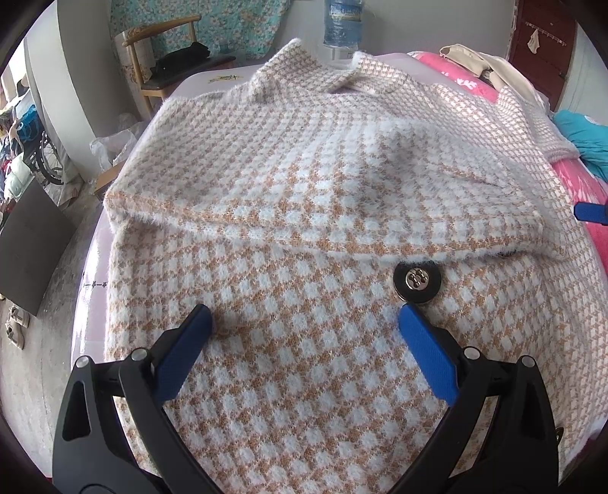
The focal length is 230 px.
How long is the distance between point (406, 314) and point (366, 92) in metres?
0.302

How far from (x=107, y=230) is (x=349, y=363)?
0.209 metres

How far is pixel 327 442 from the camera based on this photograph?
7.5 centimetres

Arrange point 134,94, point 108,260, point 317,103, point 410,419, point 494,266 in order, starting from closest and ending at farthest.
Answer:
point 410,419, point 494,266, point 108,260, point 317,103, point 134,94

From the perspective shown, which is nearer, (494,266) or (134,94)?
(494,266)

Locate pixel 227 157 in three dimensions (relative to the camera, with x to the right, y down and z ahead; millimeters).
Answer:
(-59, -64, 160)

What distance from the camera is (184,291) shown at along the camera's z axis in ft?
0.381

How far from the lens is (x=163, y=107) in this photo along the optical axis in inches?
8.25

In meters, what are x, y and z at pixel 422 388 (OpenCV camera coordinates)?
(0.055, 0.068, 0.084)

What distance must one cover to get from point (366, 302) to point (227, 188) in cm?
10.2

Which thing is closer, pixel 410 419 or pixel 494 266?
pixel 410 419

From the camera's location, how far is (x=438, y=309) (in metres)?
0.105

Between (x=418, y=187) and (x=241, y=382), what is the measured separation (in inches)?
5.75

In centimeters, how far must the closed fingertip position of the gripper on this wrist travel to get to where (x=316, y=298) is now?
1.8

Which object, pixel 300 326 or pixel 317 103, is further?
pixel 317 103

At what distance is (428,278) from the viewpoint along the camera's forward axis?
0.372 feet

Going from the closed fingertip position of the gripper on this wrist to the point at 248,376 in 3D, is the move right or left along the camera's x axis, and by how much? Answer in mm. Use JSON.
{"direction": "left", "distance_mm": 27}

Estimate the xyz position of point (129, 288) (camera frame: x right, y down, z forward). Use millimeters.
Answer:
(-98, 25, 101)

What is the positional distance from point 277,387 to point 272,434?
0.025 m

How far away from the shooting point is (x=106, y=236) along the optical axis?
0.474 feet

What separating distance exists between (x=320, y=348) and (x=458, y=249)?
0.289ft

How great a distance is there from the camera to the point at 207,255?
0.420ft

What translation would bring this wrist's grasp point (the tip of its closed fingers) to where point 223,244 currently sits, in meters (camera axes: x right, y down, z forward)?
(-0.048, -0.034, 0.001)

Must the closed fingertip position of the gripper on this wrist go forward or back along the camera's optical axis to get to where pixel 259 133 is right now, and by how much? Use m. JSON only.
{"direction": "forward", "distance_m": 0.053}

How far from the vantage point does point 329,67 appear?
0.294 metres

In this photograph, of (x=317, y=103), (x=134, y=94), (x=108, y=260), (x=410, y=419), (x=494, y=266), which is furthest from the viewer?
(x=134, y=94)

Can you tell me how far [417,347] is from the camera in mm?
84
